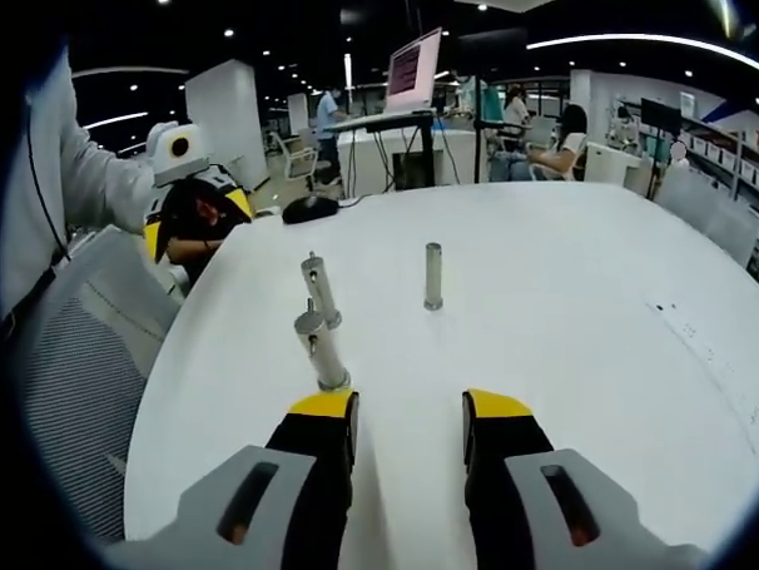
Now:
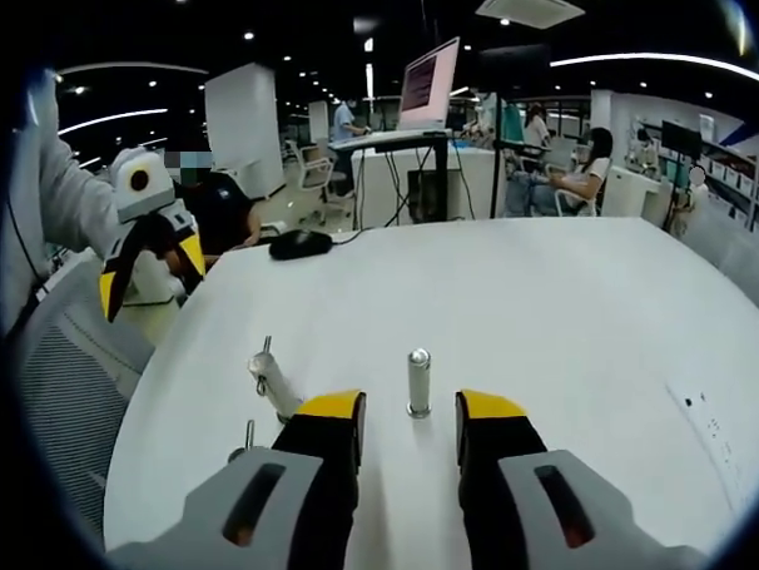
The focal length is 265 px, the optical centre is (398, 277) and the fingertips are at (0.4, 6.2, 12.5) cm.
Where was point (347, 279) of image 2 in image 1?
[354, 240]
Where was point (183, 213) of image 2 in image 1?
[221, 176]
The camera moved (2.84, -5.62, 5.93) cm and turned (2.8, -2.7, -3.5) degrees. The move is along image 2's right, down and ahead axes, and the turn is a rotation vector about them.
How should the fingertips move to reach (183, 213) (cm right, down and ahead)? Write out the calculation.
In image 1: (221, 176)
Lens distortion: too large to triangulate
Depth ≈ 19.9 cm
Right of the camera ≈ -22.1 cm
Down from the camera ≈ -6.6 cm
From the fingertips = (right, down, depth) − fingertips = (-22.1, -6.6, 19.9) − (0.4, 6.2, 12.5) = (-22.5, -12.8, 7.4) cm
Between the fingers? no
